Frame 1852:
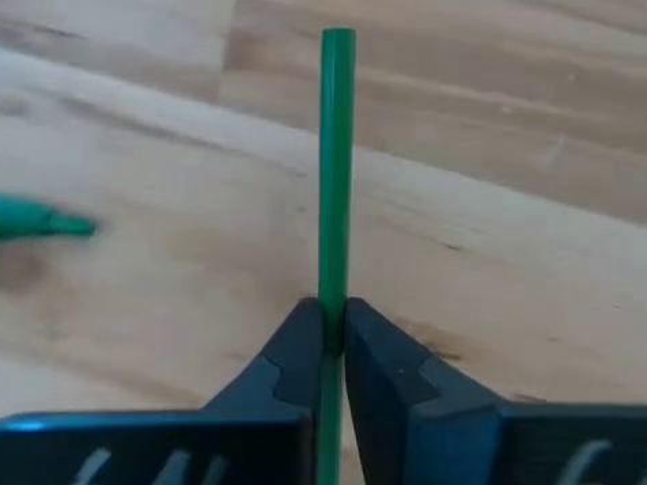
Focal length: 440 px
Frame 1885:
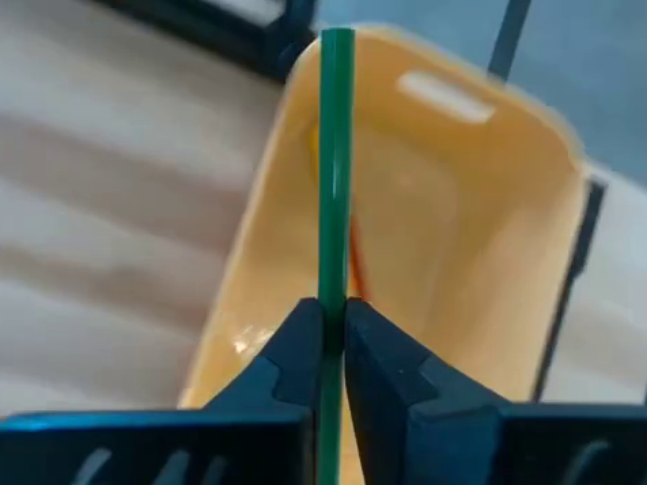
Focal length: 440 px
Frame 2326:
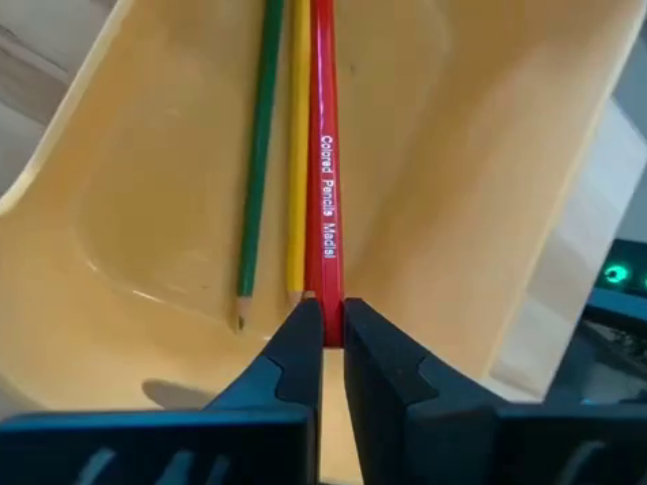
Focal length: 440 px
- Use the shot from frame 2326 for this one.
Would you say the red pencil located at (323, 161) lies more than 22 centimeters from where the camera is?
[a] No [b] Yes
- a
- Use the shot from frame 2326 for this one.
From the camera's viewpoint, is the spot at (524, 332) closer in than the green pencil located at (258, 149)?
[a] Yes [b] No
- b
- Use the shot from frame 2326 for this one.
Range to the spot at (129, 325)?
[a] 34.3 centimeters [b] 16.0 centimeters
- b
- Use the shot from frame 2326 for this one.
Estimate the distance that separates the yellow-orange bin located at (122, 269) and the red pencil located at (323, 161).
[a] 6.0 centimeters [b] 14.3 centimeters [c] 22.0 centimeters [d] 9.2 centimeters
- d
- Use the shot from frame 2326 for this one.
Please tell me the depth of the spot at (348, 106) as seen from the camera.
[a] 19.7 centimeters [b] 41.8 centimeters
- a
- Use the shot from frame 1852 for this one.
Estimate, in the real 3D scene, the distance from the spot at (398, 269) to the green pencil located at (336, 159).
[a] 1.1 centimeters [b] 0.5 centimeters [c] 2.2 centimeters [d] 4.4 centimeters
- d
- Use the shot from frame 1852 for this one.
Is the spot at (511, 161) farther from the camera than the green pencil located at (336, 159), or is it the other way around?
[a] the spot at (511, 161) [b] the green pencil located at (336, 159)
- a
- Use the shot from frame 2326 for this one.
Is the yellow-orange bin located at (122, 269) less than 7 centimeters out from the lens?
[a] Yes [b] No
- b
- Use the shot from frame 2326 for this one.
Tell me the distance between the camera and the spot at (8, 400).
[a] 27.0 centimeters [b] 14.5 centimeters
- b
